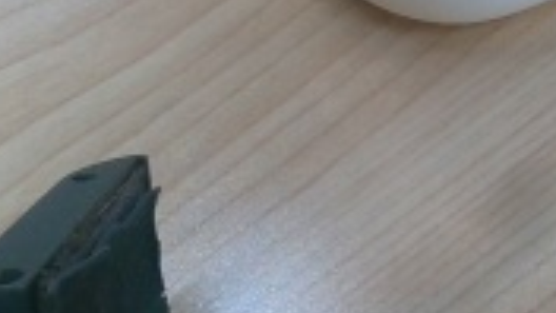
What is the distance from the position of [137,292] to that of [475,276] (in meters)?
0.063

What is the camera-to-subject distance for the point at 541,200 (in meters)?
0.130

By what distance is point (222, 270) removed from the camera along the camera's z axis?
0.409ft

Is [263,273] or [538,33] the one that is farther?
[538,33]

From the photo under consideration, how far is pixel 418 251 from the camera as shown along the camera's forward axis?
12.6 cm

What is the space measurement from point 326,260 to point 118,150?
4.7 cm

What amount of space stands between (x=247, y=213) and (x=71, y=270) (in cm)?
5.7

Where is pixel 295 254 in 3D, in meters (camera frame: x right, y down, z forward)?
(0.003, 0.018, 0.126)

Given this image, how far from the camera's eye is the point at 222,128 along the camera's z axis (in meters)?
0.141

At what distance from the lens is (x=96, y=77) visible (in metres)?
0.148

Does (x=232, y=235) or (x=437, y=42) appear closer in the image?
(x=232, y=235)

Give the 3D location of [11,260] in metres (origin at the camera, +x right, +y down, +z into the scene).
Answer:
(-0.028, 0.011, 0.075)

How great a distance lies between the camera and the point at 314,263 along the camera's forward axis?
0.409ft

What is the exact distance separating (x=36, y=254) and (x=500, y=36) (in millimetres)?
114

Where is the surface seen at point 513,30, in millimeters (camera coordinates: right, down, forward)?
(53, -29, 153)

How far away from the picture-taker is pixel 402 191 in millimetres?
132

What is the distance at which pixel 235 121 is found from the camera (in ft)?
0.464

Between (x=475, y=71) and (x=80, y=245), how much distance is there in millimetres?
98

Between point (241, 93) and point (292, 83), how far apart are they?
11mm

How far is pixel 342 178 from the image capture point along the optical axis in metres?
0.134
